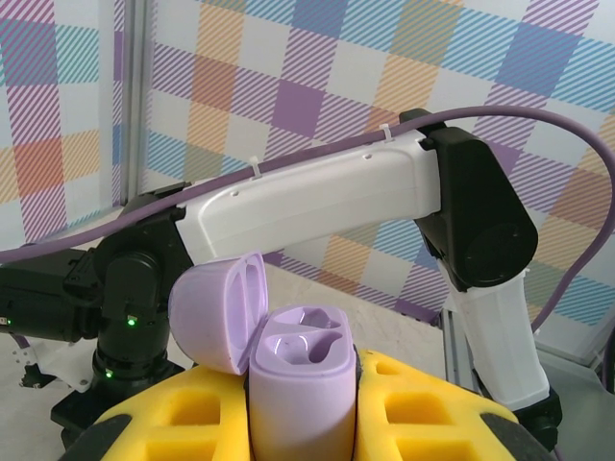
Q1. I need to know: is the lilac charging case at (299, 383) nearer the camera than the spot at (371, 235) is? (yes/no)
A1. yes

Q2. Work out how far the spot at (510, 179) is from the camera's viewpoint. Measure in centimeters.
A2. approx. 64.9 centimeters

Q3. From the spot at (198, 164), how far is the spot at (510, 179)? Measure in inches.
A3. approx. 24.0 inches

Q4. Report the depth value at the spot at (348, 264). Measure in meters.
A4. approx. 0.801 meters

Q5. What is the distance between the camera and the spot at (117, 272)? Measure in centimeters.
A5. approx. 24.5 centimeters

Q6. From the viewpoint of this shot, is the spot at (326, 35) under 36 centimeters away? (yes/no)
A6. no

